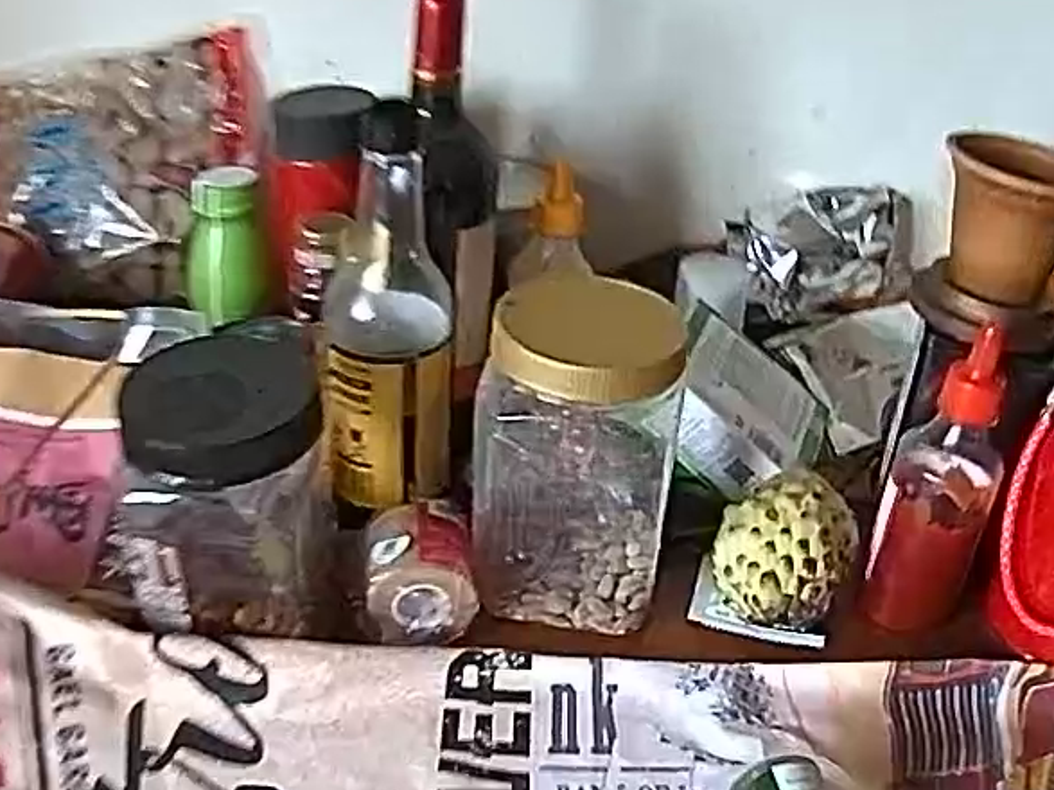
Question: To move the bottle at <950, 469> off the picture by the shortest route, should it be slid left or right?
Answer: Right.

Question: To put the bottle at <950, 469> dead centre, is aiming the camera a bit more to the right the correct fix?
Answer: Yes.

